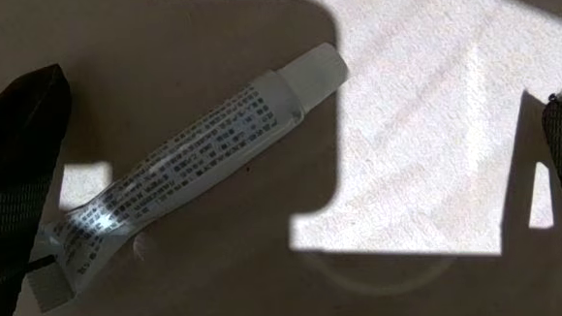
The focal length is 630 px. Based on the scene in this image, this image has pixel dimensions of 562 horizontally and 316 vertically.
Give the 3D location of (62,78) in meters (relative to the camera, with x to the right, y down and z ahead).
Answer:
(-0.042, -0.015, 0.117)

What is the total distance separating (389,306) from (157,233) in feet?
0.166

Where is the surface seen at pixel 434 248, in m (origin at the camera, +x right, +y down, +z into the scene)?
(0.032, 0.019, 0.133)

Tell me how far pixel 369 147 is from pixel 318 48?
23 mm

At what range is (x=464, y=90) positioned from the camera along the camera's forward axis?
13.2 cm

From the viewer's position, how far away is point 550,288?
13.6cm

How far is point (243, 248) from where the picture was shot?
13.0 centimetres

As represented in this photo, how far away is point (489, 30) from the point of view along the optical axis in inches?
5.17

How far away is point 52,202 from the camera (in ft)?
0.414

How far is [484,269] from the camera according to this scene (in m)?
0.134

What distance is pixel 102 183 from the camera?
127 millimetres

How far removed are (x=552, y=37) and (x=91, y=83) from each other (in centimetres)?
9.7

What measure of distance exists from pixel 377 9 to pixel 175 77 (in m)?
0.044

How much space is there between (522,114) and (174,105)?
0.073 meters

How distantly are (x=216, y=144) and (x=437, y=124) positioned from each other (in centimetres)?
4.7

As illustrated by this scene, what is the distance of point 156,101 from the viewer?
126 mm

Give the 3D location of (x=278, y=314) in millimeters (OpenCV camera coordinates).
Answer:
(-1, 32, 131)

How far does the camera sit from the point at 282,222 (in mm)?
130
